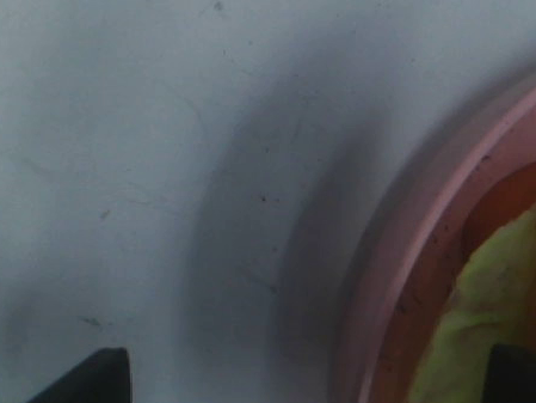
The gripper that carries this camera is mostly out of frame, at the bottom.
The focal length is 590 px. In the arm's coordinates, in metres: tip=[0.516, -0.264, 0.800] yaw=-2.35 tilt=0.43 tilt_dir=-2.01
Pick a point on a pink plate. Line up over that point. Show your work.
Pink plate: at (427, 270)
Going straight down, the gripper lands at: (244, 324)
Offset right in the image ≈ 0.047 m
Offset up in the image ≈ 0.012 m
Image right, in the arm's axes = (cos(yaw), sin(yaw)) = (cos(-2.35), sin(-2.35)) = (-0.703, -0.711)
Image up, in the arm's axes = (-sin(yaw), cos(yaw)) = (0.711, -0.703)
Move = offset right * image right + offset up * image up = 0.047 * (-0.703, -0.711) + 0.012 * (0.711, -0.703) = (-0.025, -0.042) m
Goal = tip + move = (0.516, -0.264) + (-0.025, -0.042) = (0.491, -0.306) m
Distance to move = sqrt((-0.025)^2 + (-0.042)^2) = 0.049 m
Lined up before moving (within 0.02 m)? 0.049 >= 0.02, so no
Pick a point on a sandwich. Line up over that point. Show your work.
Sandwich: at (451, 378)
Going straight down, the gripper lands at: (244, 324)
Offset right in the image ≈ 0.050 m
Offset up in the image ≈ -0.015 m
Image right, in the arm's axes = (cos(yaw), sin(yaw)) = (cos(-2.35), sin(-2.35)) = (-0.703, -0.711)
Image up, in the arm's axes = (-sin(yaw), cos(yaw)) = (0.711, -0.703)
Move = offset right * image right + offset up * image up = 0.050 * (-0.703, -0.711) + (-0.015) * (0.711, -0.703) = (-0.046, -0.025) m
Goal = tip + move = (0.516, -0.264) + (-0.046, -0.025) = (0.470, -0.289) m
Distance to move = sqrt((-0.046)^2 + (-0.025)^2) = 0.052 m
Lined up before moving (within 0.02 m)? 0.052 >= 0.02, so no
